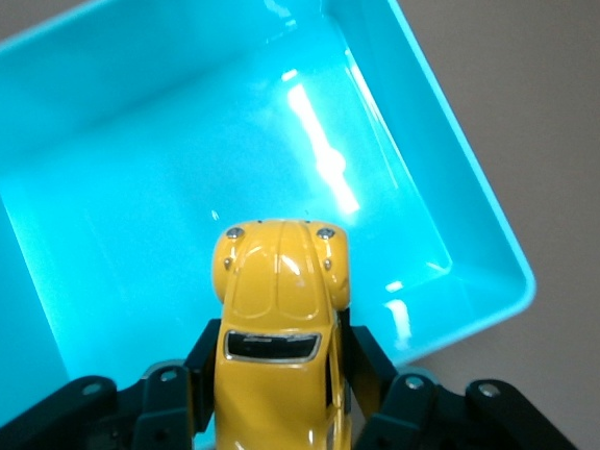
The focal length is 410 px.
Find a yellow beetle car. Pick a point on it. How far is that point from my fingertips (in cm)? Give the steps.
Where the fingertips would meet: at (290, 357), depth ~ 16.4 cm
Yellow beetle car: at (278, 315), depth ~ 13.0 cm
Forward = object depth - fingertip depth = 13.0 - 16.4 = -3.4 cm
Right of the fingertips ~ -0.2 cm
Down from the fingertips ~ -2.7 cm
Distance = sqrt(forward**2 + right**2 + down**2) = sqrt((-3.4)**2 + (-0.2)**2 + (-2.7)**2) = 4.3 cm
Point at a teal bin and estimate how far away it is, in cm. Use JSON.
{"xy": [135, 179], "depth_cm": 31.4}
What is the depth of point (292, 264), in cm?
13.5
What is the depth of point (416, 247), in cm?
29.9
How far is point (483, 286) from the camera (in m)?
0.236
